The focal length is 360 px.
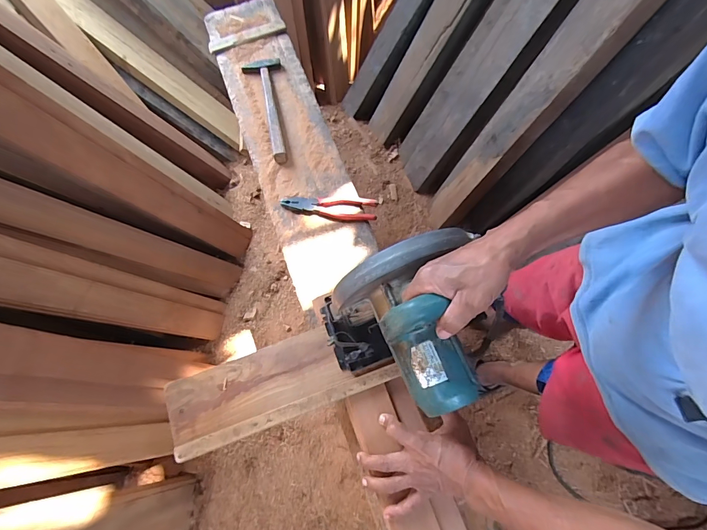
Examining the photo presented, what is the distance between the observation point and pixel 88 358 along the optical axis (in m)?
0.58

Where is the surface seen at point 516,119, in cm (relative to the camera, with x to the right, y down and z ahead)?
(40.8, -36.5, 90.1)

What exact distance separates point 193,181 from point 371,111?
2.318ft

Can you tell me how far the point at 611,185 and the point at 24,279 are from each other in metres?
0.79

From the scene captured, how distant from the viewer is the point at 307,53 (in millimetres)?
1253

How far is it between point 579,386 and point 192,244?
891mm

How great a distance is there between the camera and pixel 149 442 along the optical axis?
2.319ft

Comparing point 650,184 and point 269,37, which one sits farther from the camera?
point 269,37

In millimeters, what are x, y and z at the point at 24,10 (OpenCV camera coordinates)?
(-733, -567, 801)

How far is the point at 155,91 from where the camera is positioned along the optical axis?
1.08 m

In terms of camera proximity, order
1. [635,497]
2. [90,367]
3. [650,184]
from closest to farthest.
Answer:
[650,184]
[90,367]
[635,497]

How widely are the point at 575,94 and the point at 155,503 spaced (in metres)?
1.25

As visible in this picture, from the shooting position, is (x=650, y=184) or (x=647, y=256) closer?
(x=650, y=184)

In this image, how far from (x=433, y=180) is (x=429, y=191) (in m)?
0.04

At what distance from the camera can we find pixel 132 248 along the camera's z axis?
75.5 centimetres

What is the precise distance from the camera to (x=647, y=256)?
1.637 ft

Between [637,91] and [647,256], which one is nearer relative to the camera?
[647,256]

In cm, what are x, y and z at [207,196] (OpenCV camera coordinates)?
(-43.3, -20.5, 107.0)

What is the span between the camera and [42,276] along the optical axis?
57.7 cm

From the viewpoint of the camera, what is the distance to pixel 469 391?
443mm

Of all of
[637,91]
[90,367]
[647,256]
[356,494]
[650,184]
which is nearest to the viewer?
[650,184]

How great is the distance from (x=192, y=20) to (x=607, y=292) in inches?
50.83

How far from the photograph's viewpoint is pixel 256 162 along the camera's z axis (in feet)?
2.52
